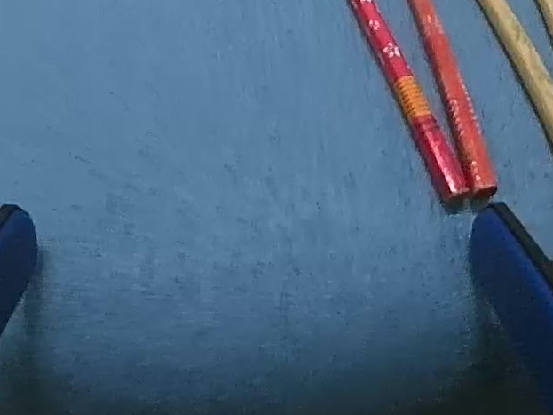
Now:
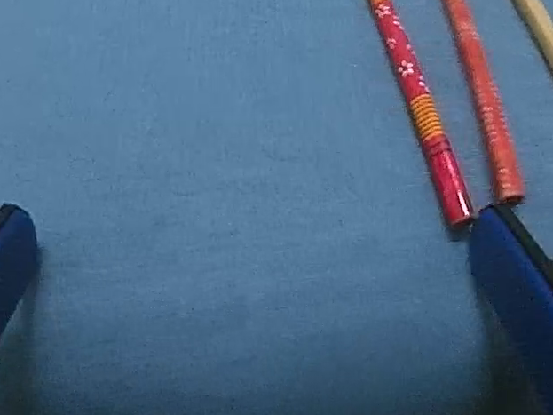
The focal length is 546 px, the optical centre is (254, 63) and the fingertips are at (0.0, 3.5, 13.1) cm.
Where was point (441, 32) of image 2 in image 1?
[408, 23]
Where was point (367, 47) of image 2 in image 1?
[346, 35]
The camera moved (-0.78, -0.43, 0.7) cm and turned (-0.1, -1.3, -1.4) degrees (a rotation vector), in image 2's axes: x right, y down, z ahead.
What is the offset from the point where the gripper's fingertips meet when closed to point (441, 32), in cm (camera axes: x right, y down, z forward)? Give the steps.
Same point in image 1: (408, 23)
Lens distortion: too large to triangulate
Depth by eye ~ 15.4 cm
Right of the camera ~ 5.5 cm
Down from the camera ~ -0.9 cm
Offset = (right, down, depth) - fingertips = (5.5, -0.9, 15.4) - (0.0, 3.5, 13.1) = (5.5, -4.4, 2.3) cm
Between the fingers? no
